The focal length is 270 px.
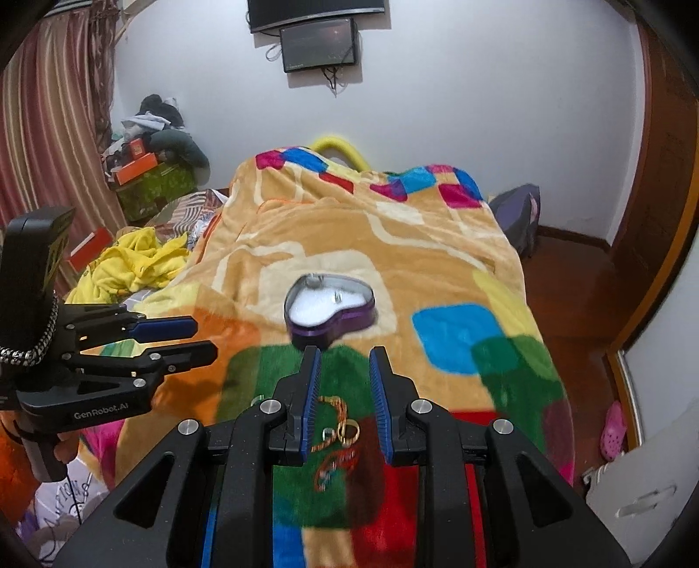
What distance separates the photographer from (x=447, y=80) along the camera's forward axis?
100.3cm

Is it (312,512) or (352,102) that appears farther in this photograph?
(352,102)

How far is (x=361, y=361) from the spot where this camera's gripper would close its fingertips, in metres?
0.123

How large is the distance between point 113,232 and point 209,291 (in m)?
1.831

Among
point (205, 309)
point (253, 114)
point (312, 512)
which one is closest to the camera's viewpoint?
point (312, 512)

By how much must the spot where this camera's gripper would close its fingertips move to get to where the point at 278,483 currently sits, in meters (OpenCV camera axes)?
(-0.050, 0.114, 0.036)

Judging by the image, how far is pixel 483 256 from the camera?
50.6 centimetres

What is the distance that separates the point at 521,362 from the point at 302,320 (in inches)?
9.47

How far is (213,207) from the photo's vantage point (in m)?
1.002

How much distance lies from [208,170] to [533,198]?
2.063m

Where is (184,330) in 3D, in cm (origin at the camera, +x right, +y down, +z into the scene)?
(-12.2, 3.2, 18.5)

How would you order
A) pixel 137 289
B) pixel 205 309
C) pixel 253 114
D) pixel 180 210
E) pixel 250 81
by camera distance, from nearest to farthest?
1. pixel 205 309
2. pixel 137 289
3. pixel 180 210
4. pixel 250 81
5. pixel 253 114

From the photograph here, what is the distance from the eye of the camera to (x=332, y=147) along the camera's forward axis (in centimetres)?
139.1

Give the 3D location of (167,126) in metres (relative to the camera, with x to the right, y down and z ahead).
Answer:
(-1.137, -1.068, 1.261)

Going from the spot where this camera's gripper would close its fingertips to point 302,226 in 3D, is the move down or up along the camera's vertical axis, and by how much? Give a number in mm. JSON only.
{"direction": "up", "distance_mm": 142}

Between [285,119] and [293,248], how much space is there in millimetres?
1328

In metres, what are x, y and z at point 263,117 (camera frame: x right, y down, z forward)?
(-0.464, -1.030, 1.336)

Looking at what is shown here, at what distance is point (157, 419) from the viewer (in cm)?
18.8

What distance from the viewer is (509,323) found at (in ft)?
0.916

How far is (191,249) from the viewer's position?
70.5 centimetres

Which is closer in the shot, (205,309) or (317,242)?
(205,309)

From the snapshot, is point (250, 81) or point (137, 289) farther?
point (250, 81)

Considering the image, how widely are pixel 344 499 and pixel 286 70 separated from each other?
1.624 meters

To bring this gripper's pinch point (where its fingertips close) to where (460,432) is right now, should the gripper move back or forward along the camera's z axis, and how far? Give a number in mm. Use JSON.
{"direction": "back", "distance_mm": 61}

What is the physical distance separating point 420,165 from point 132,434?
1617 millimetres

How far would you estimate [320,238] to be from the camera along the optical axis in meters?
0.418

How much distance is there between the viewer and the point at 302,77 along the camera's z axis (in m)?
1.140
